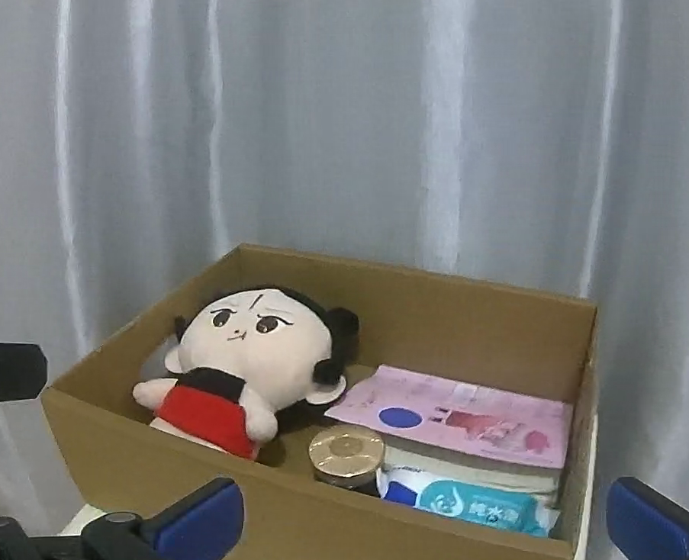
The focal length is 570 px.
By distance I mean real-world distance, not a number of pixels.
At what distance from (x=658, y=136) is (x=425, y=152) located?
8.94 inches

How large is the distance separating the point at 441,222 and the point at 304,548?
0.346 m

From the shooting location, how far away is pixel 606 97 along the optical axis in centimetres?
48.3

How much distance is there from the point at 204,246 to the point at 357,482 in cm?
36.6

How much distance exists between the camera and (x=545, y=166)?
1.698 feet

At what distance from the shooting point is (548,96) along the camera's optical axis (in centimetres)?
49.4

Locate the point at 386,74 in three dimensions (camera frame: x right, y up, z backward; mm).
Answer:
(35, 197, -518)

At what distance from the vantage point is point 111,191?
579mm

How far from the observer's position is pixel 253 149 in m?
0.597

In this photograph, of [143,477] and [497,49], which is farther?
[497,49]

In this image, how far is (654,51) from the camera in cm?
44.9

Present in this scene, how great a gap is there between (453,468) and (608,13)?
433 mm

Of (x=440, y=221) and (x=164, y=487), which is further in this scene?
(x=440, y=221)

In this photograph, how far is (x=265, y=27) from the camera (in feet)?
1.783

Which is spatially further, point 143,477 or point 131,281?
point 131,281

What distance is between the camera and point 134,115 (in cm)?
56.5

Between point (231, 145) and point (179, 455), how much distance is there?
379mm

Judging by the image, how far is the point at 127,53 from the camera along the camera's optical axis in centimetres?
53.7

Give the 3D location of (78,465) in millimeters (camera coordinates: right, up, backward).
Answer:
(-210, -133, -386)

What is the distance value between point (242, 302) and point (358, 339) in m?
0.130

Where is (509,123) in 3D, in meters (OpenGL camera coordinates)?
(0.152, 0.152, -0.510)
